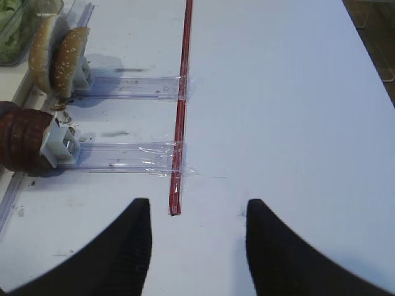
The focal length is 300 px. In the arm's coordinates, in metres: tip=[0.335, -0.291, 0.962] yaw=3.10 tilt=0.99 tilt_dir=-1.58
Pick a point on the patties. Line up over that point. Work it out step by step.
Patties: at (22, 144)
Where the gripper would land: (205, 290)
Error right in the image ≈ -0.168 m
Error up in the image ≈ 0.116 m
Image right, in the arm's axes = (cos(yaw), sin(yaw)) = (cos(3.10), sin(3.10)) = (-0.999, 0.042)
Image up, in the arm's axes = (-sin(yaw), cos(yaw)) = (-0.042, -0.999)
Move = error right · image right + error up · image up = -0.168 · (-0.999, 0.042) + 0.116 · (-0.042, -0.999) = (0.163, -0.123) m
New position = tip + move = (0.335, -0.291) + (0.163, -0.123) = (0.498, -0.414) m
Length of the move = √(0.163² + (-0.123)²) = 0.204 m
Lined up already (within 0.02 m)? 0.204 ≥ 0.02, so no
